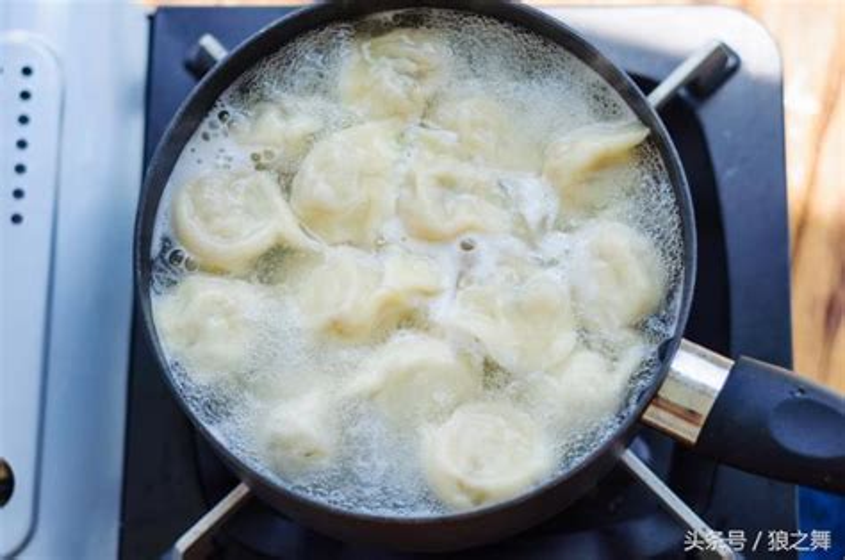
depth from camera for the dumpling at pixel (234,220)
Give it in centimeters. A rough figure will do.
Close to 59 cm.
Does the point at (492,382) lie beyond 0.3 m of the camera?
Yes
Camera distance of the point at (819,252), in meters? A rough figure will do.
The camera is 0.66 m from the point at (819,252).
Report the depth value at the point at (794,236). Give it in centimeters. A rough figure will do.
Somewhere near 66 cm.
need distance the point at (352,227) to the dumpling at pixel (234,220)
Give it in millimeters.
It's about 41 mm.
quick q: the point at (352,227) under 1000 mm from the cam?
Yes
